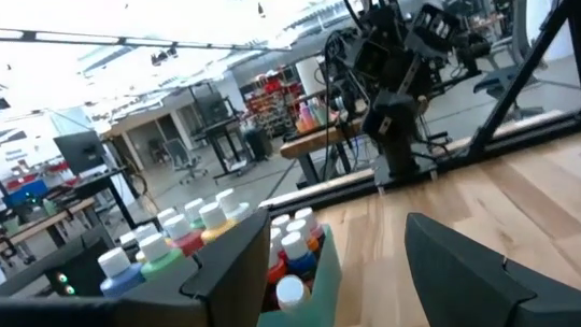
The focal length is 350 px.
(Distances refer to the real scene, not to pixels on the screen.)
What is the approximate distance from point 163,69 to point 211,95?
77.3 centimetres

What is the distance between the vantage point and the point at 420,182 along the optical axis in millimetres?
676

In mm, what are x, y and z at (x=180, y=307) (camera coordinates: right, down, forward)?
(-16, 21, 50)

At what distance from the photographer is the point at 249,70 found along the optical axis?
5.43 meters

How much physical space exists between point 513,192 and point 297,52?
505.9 centimetres

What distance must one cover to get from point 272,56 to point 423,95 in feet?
16.77

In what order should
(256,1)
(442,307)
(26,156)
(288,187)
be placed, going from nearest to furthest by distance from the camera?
(442,307)
(288,187)
(26,156)
(256,1)

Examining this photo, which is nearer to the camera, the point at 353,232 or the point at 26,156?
the point at 353,232

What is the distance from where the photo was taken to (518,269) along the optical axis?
0.218ft

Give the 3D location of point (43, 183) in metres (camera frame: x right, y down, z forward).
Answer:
(-2.486, 0.204, 3.641)

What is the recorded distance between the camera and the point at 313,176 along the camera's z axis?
1875mm

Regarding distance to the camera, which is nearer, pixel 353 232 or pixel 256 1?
pixel 353 232

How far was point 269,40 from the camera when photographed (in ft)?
16.83

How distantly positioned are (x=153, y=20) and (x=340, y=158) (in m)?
3.63

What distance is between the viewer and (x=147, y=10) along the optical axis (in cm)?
482.2

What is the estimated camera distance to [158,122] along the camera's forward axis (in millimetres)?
5329

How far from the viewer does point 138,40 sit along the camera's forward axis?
195.02 inches
